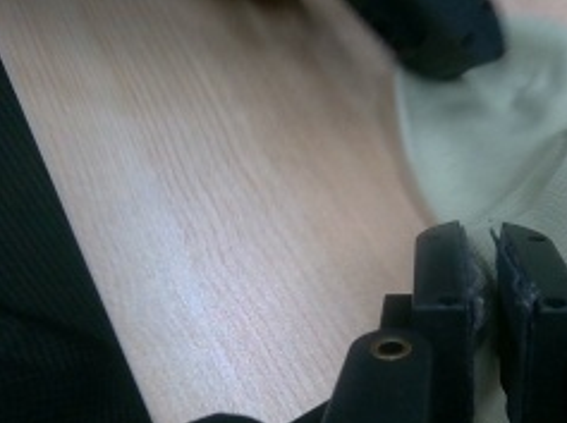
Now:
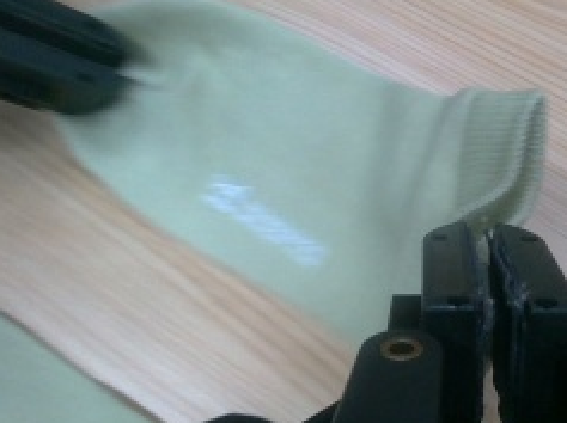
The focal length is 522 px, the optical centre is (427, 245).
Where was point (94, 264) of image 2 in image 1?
out of view
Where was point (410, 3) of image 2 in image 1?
out of view
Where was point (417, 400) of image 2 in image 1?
on the gripper
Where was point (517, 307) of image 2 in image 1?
on the gripper
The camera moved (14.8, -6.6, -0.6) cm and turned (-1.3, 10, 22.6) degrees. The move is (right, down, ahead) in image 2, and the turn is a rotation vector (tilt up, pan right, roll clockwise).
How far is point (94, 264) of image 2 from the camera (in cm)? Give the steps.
Match in image 1: out of view, so can't triangulate
Depth by eye ≈ 15.9 cm
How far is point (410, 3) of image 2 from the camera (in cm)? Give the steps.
Match in image 1: out of view, so can't triangulate
Depth by eye ≈ 19.4 cm
